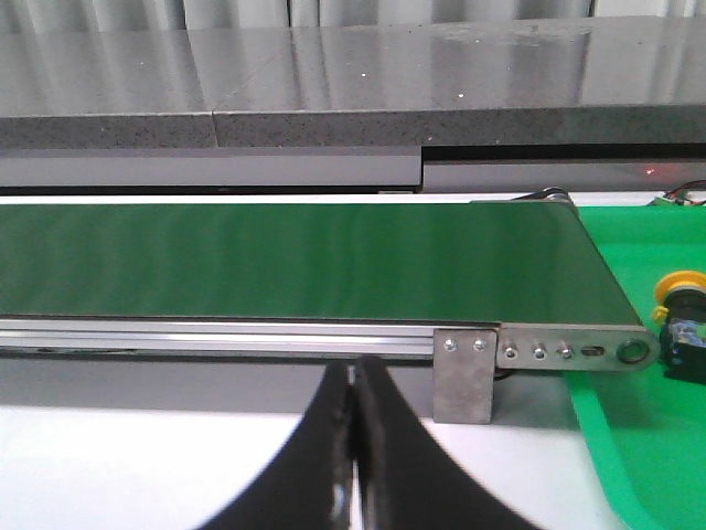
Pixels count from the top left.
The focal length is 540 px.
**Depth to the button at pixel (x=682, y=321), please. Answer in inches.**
Maybe 14 in.

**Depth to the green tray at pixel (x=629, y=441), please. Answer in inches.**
Maybe 12 in.

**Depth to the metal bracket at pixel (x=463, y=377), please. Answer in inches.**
Maybe 12 in.

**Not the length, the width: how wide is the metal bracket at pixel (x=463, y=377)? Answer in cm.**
That'd be about 3 cm.

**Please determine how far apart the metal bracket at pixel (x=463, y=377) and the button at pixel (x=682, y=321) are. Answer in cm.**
Estimated: 15 cm.

